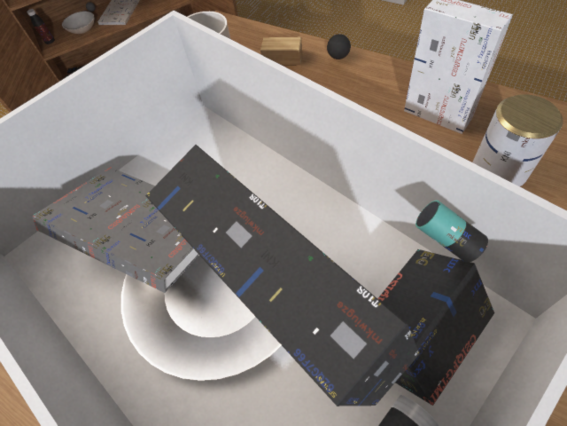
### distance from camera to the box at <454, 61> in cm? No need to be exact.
54

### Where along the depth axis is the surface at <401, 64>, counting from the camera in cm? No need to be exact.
72

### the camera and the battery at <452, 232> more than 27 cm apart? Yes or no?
Yes

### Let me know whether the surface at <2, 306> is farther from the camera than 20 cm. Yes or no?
Yes

